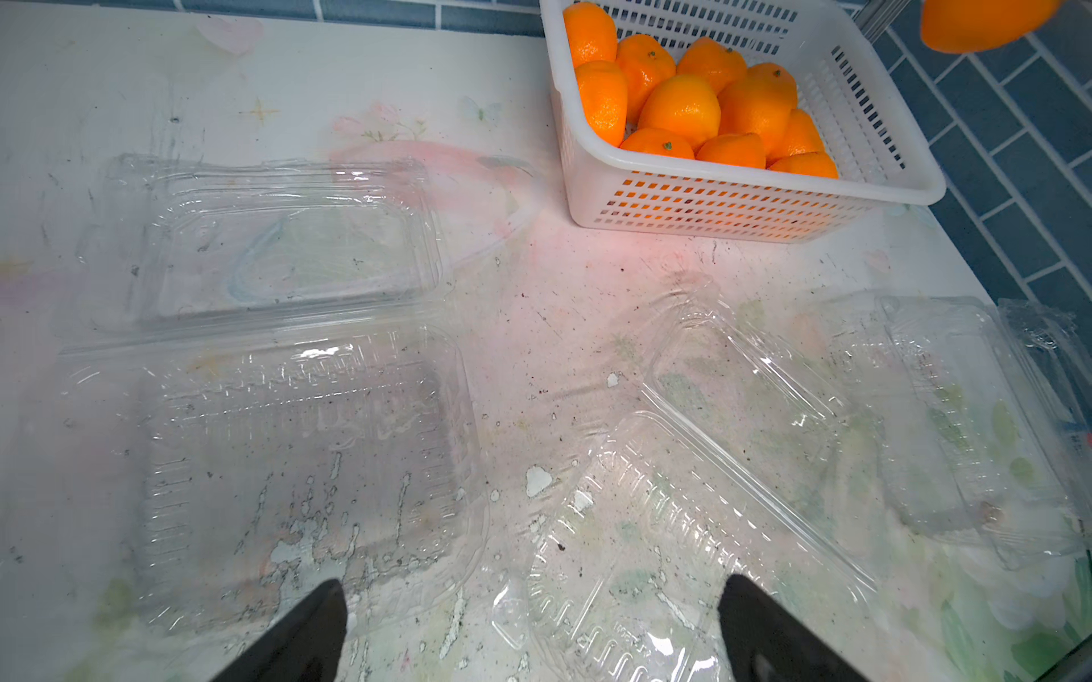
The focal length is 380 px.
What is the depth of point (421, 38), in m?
0.402
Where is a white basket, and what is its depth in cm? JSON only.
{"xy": [642, 192], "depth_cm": 29.9}
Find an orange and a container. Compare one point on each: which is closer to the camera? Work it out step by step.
Orange: pixel (680, 109), depth: about 33.4 cm
Container: pixel (263, 361), depth: about 25.9 cm
Comparison: 25.9 < 33.4
Answer: container
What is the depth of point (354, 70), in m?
0.365
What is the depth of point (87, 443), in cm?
22.3
